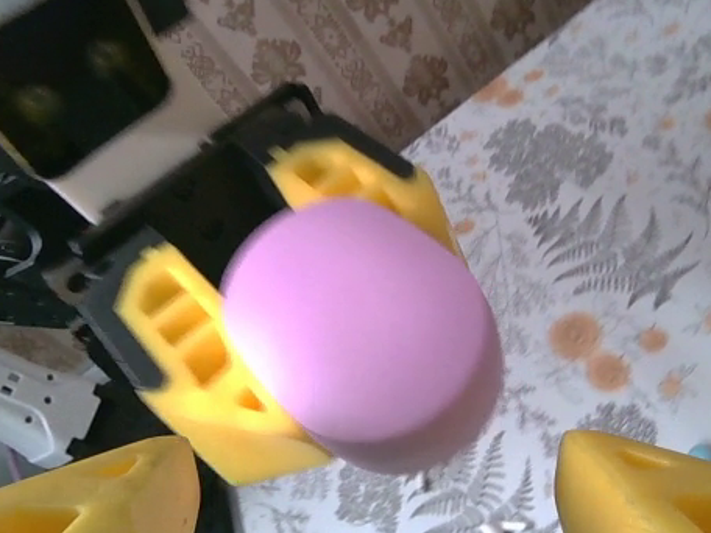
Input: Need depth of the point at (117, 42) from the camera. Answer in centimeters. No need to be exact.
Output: 14 centimeters
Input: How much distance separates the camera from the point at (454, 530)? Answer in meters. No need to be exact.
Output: 0.43 meters
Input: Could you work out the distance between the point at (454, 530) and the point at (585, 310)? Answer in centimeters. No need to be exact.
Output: 19 centimeters
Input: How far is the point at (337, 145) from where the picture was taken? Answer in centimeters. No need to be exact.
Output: 16 centimeters
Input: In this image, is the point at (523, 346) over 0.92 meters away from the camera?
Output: No
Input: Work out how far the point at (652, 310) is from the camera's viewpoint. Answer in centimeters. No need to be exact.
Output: 45 centimeters
